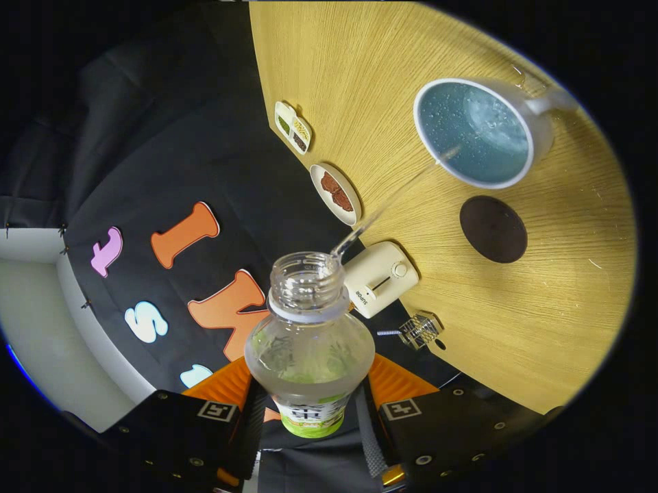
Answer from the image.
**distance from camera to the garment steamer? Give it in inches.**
No garment steamer in view, so I can't say.

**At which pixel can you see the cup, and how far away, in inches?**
<476, 133>, 4.7 inches

